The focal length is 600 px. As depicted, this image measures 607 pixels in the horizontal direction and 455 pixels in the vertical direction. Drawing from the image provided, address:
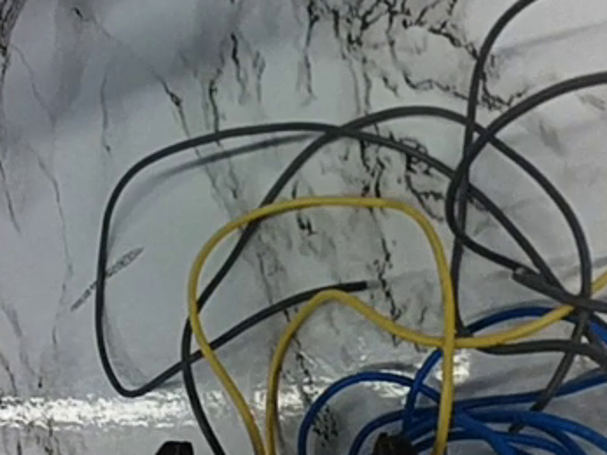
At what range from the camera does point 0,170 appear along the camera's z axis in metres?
0.17

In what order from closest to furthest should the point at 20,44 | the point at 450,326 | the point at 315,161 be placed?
1. the point at 450,326
2. the point at 315,161
3. the point at 20,44

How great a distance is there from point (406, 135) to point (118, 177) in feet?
0.26

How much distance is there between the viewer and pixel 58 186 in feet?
0.54

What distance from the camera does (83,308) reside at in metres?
0.16

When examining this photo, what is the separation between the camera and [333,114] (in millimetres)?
139

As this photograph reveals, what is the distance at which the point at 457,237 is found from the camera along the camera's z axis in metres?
0.13

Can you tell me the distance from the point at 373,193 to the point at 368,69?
30 mm

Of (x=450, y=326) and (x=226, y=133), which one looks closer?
(x=450, y=326)

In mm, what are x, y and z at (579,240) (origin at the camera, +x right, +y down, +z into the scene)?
(57, 4, 117)

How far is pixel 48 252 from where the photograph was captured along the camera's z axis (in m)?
0.16

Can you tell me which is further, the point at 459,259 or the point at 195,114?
the point at 195,114

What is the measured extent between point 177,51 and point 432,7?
0.07 m

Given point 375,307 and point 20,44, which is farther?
point 20,44

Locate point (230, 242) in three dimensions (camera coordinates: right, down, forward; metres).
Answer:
(-0.017, 0.004, 0.144)

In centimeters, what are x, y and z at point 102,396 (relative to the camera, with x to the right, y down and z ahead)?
(-5.3, 4.6, 15.1)

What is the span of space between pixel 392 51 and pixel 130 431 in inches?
4.53

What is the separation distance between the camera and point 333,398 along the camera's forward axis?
13.1 centimetres

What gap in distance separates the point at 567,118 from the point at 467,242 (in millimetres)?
34

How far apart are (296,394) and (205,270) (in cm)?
3.7

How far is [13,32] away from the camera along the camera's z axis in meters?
0.18

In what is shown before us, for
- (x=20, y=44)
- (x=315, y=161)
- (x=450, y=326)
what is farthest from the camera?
(x=20, y=44)

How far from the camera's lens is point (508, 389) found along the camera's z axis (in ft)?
0.39
